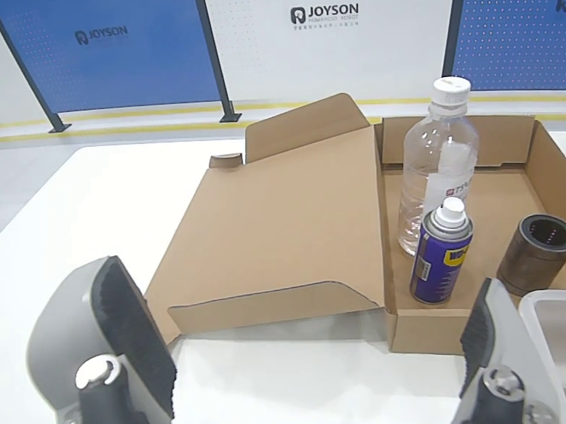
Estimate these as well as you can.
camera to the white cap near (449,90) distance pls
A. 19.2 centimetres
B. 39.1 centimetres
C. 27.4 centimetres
C
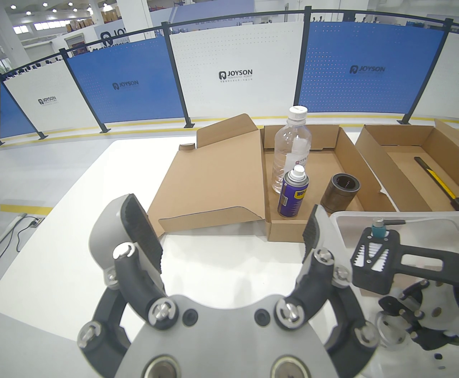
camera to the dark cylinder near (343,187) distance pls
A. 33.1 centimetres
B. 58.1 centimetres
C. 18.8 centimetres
A
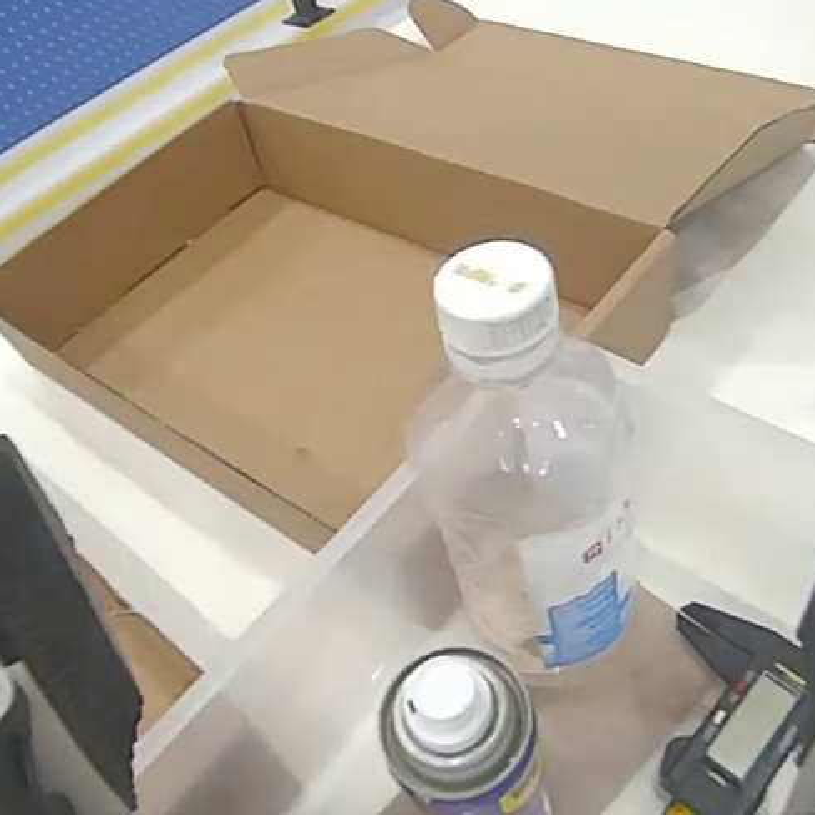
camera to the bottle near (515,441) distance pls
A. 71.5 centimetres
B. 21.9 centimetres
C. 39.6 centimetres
B
